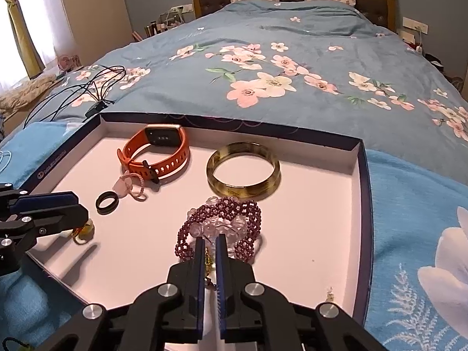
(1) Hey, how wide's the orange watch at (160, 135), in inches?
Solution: Approx. 2.5 inches
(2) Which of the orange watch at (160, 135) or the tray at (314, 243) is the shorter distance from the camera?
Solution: The tray
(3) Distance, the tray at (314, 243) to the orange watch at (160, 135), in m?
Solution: Approx. 0.176 meters
